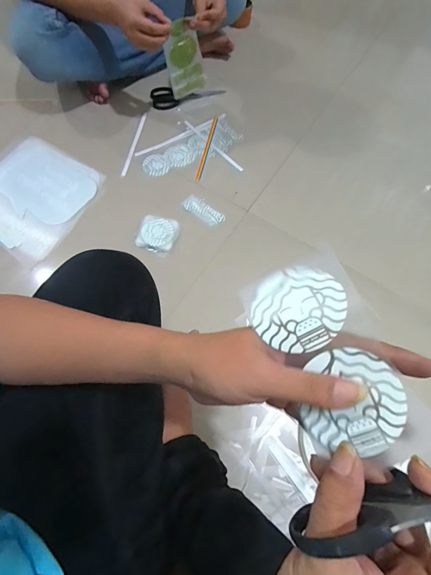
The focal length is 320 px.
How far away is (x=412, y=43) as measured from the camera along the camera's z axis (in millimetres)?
1537

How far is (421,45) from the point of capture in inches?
60.44

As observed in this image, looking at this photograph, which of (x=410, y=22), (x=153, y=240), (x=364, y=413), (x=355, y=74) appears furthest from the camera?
(x=410, y=22)

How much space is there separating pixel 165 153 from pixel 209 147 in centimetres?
11.5

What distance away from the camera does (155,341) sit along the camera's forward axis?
268mm

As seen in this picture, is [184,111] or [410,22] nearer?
[184,111]

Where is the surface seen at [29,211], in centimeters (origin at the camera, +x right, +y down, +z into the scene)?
(-41.3, -16.8, 71.9)

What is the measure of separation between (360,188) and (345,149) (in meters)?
0.171

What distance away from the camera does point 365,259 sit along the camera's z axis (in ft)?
2.343

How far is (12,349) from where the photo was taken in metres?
0.295

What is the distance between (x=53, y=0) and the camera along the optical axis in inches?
26.58

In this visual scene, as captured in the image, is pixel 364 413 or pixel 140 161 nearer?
pixel 364 413

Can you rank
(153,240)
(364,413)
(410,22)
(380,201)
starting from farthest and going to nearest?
(410,22) > (380,201) > (153,240) > (364,413)

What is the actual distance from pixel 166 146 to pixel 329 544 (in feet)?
2.711

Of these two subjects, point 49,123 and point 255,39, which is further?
point 255,39

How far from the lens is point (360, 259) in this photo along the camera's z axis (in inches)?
28.10

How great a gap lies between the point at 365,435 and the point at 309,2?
4.686 ft

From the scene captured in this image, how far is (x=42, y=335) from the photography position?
292 mm

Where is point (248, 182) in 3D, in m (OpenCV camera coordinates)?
(0.082, -0.256, 0.776)

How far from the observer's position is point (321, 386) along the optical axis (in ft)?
0.690

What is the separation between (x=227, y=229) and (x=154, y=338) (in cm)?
47.6

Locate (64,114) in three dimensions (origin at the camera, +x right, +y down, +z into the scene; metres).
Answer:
(-0.398, -0.454, 0.843)

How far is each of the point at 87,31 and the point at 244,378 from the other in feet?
2.825
